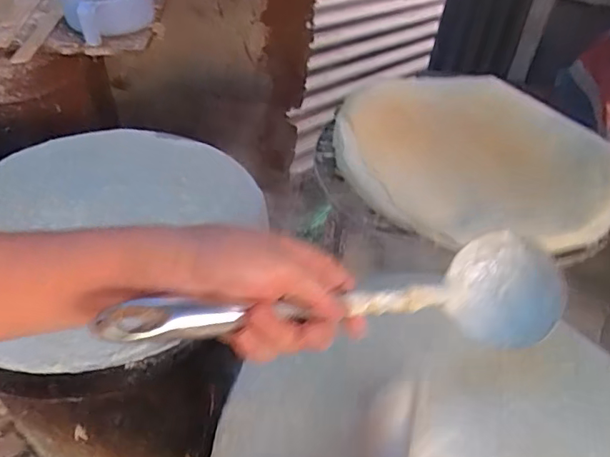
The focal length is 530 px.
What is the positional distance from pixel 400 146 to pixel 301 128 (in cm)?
108.0

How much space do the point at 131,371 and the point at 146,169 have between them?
1.084 feet

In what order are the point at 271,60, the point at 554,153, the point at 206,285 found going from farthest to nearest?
the point at 271,60 → the point at 554,153 → the point at 206,285

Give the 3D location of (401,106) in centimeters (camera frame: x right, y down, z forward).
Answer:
(12.5, -15.9, 68.8)

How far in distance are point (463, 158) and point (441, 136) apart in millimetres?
40

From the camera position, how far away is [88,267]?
0.28m

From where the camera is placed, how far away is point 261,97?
1.35 meters

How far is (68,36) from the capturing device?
2.936 feet

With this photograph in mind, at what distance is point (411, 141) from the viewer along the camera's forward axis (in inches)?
26.64

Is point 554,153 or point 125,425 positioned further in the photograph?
point 554,153

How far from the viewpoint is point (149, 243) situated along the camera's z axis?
285 millimetres

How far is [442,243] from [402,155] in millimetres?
145

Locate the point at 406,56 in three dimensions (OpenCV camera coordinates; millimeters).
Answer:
(397, -673, 2059)

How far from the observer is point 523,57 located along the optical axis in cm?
137.1

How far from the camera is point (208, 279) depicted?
283 mm

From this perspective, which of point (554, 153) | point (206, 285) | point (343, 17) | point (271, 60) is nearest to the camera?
point (206, 285)

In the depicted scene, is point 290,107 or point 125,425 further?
point 290,107

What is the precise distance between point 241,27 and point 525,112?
0.73 metres

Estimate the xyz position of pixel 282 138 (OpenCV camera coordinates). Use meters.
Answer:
(-0.060, -0.241, 1.419)

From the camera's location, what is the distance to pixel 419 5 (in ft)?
6.66

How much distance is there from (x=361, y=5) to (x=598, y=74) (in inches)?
42.07

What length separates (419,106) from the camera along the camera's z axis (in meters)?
0.70

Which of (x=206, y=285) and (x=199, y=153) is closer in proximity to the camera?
(x=206, y=285)
